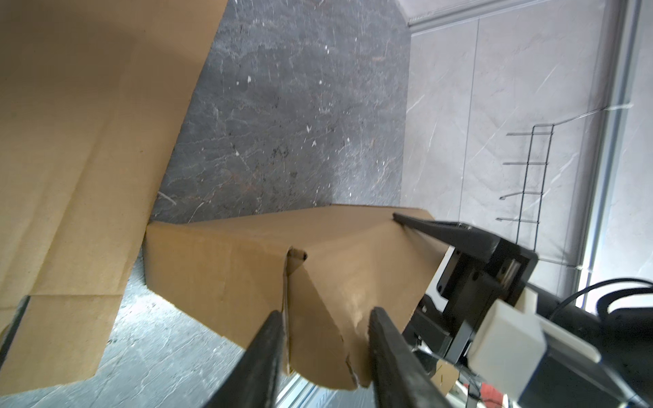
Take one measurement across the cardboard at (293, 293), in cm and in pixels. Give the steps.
True span ≈ 20.2 cm
Edge pixels: (149, 287), (418, 300)
Span in pixels = √((418 − 149)² + (300 − 287)²) = 269 px
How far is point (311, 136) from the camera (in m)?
0.354
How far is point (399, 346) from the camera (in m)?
0.071
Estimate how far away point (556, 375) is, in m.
0.095
